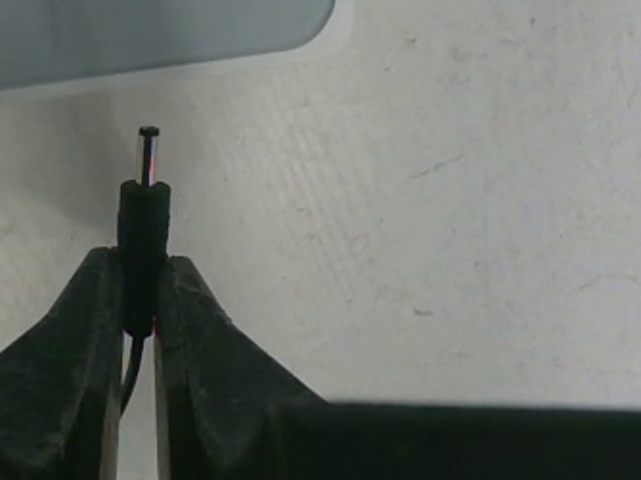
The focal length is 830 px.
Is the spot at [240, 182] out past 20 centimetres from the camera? no
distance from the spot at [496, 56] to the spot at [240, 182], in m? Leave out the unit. 0.053
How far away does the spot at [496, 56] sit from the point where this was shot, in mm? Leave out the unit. 162
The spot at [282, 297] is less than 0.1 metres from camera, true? no
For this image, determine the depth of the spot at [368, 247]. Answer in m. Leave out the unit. 0.176
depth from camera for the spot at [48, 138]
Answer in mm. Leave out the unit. 140
